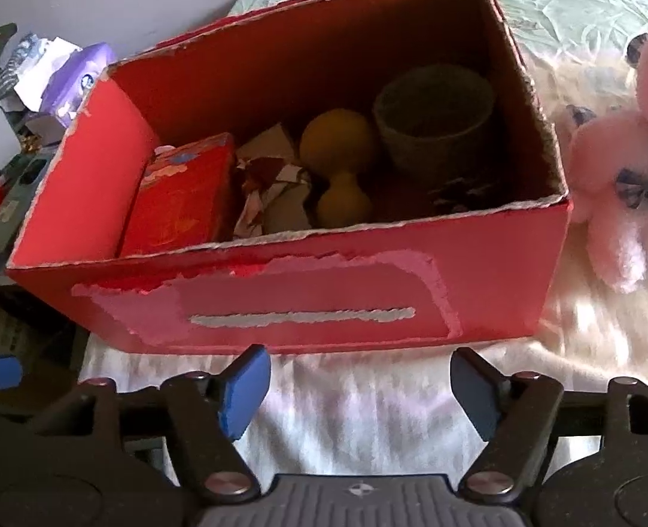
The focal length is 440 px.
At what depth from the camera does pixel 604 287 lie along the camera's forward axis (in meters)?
0.237

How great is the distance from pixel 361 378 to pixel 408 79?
0.210m

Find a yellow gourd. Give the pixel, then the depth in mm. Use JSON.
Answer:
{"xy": [337, 155], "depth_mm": 297}

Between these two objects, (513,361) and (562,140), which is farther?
(562,140)

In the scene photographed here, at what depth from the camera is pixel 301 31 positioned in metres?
0.279

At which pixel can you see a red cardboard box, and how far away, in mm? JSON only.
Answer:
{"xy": [304, 299], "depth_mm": 206}

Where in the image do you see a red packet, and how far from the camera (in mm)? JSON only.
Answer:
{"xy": [181, 197], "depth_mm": 321}

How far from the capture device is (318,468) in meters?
0.241

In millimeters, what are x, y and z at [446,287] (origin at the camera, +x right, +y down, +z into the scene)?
(54, 11, 191)

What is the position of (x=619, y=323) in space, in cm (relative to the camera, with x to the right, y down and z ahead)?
(17.7, 3.8, 22.5)

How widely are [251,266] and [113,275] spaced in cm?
7.6

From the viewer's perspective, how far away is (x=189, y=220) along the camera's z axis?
0.306 metres

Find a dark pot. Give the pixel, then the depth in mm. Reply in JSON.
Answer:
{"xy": [435, 119], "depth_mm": 322}

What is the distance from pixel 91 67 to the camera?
0.556 m

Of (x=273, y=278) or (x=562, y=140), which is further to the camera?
(x=562, y=140)

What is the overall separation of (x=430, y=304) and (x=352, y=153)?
0.133m

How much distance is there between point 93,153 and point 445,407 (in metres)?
0.299

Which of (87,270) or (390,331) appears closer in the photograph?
(87,270)

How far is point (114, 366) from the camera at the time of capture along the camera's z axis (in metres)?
0.321

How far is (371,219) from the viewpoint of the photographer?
29.0 cm

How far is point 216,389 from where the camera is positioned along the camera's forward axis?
10.1 centimetres
